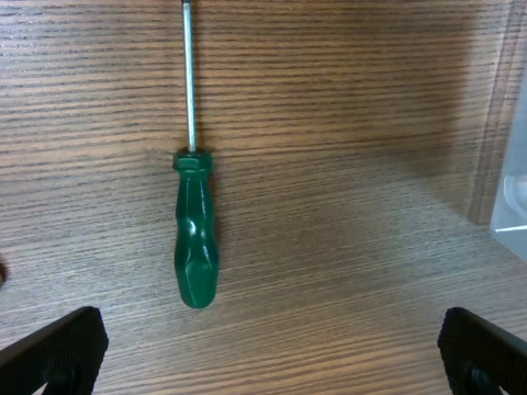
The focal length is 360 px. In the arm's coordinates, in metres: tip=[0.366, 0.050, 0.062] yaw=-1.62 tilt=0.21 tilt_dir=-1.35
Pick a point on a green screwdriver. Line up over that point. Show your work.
Green screwdriver: at (194, 248)
Where the gripper would land: (240, 208)
Offset right in the image ≈ -0.022 m
Offset up in the image ≈ -0.008 m
Image right, in the arm's axes = (cos(yaw), sin(yaw)) = (cos(-1.62), sin(-1.62)) = (-0.049, -0.999)
Image up, in the arm's axes = (-sin(yaw), cos(yaw)) = (0.999, -0.049)
Move = offset right × image right + offset up × image up = -0.022 × (-0.049, -0.999) + (-0.008) × (0.999, -0.049) = (-0.007, 0.022) m
Target = tip + move = (0.366, 0.050) + (-0.007, 0.022) = (0.359, 0.072) m
Length of the move = √((-0.007)² + 0.022²) = 0.023 m
Lined up already (within 0.02 m)? 0.023 ≥ 0.02, so no
